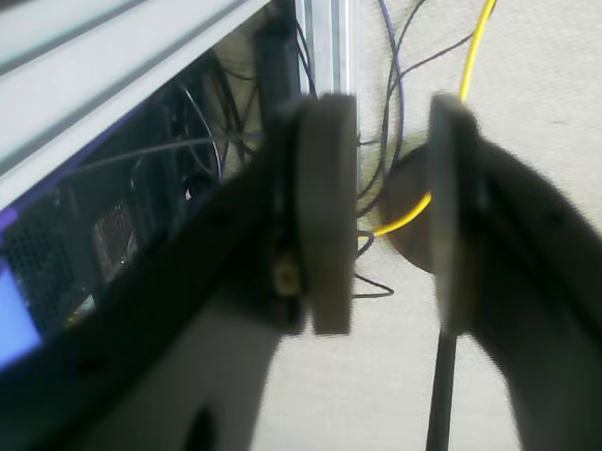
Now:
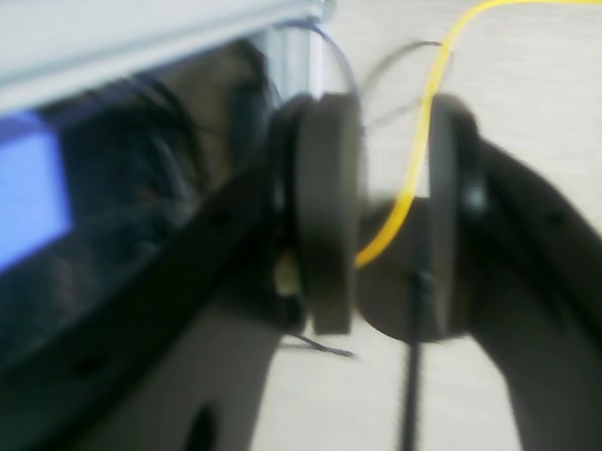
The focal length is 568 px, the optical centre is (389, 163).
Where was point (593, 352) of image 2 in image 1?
on the gripper
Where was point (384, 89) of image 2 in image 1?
[423, 25]
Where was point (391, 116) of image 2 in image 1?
[430, 56]
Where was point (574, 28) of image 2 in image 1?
out of view
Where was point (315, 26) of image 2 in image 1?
out of view
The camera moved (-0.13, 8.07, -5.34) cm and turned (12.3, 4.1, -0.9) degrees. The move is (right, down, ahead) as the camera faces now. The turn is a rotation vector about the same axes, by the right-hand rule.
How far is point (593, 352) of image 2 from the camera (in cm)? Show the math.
Same point in image 1: it moves with the camera, so can't triangulate
Depth by eye ≈ 6.2 cm
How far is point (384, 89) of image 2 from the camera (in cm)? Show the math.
Same point in image 1: (423, 25)
Lens distortion: small
Without the rotation = (423, 25) rotated by (-12.3, -4.1, 0.9) degrees = (383, 150)
Disparity in y = 150 - 89 = 61 px
Pixels from centre = 150 - 163 = -13 px
Depth = (focal length · move down - pixels from centre · move ahead) / disparity = (568 · 8.07 - (-13) · (-5.34)) / 61 = (4583.76 - 69.42) / 61 = 4514.34 / 61 = 74.0 cm
